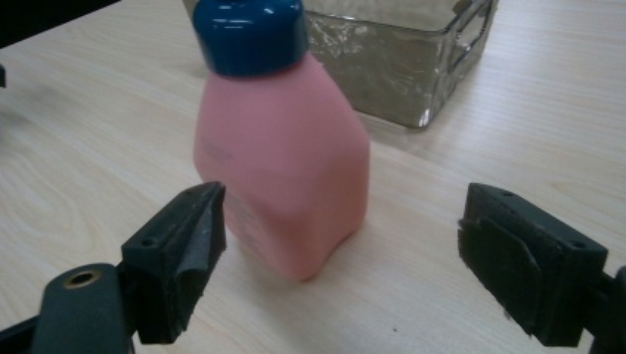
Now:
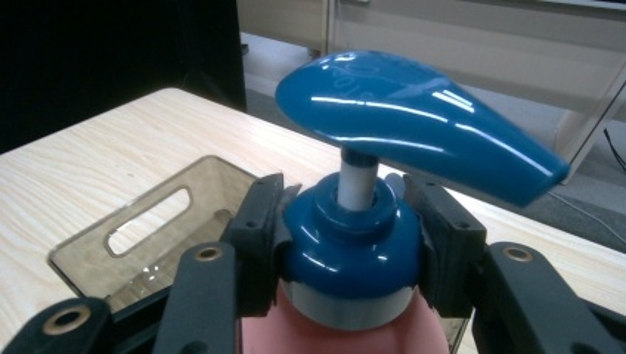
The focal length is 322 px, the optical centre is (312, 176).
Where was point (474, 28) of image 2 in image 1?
out of view
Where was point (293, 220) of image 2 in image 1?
on the gripper
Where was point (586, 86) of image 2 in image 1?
out of view
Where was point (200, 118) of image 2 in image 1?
out of view
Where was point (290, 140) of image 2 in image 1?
out of view
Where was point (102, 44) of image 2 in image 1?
out of view
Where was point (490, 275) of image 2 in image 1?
on the gripper
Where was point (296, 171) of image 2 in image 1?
out of view
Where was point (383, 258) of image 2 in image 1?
moved
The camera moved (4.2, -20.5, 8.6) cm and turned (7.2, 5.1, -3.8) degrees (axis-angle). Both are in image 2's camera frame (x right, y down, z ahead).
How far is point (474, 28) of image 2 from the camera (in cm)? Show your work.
Same point in image 1: out of view, so can't triangulate
Depth by eye ~ 124.7 cm
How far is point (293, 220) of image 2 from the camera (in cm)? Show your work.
Same point in image 1: it moves with the camera, so can't triangulate
Depth by eye ~ 8.0 cm
